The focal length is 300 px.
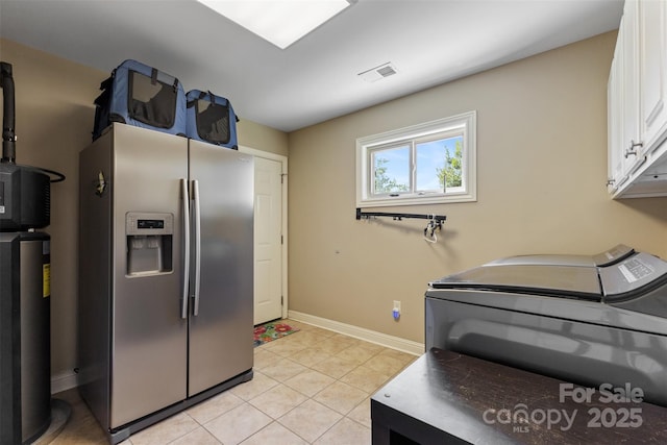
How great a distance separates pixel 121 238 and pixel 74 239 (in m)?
0.96

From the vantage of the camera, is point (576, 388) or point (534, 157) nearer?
point (576, 388)

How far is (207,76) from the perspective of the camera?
8.10 ft

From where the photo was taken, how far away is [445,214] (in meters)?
2.63

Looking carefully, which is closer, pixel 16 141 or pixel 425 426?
pixel 425 426

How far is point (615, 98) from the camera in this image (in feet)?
5.30

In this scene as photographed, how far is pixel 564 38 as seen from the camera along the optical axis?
198 centimetres

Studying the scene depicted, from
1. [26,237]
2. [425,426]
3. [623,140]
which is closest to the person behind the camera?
[425,426]

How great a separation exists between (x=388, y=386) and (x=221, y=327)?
1658 mm

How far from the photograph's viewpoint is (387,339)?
2977mm

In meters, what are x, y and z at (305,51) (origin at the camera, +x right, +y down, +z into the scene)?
(-0.20, -1.22, 2.13)

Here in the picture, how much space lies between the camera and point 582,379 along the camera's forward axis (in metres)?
0.83

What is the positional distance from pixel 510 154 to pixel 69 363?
3.70m

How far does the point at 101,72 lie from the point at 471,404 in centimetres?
322

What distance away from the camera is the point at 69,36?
6.42 feet

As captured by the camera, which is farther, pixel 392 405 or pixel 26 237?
pixel 26 237

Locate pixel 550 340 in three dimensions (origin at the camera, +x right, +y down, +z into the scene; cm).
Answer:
(64, 35, 88)

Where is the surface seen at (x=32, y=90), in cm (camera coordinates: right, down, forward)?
(-211, -93, 210)

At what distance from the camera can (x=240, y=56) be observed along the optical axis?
7.20 ft

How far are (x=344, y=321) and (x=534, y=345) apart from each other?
259 centimetres

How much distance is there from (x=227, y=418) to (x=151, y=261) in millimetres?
1103

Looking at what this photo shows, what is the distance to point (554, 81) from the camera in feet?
6.91

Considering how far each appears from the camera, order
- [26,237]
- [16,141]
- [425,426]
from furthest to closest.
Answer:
1. [16,141]
2. [26,237]
3. [425,426]
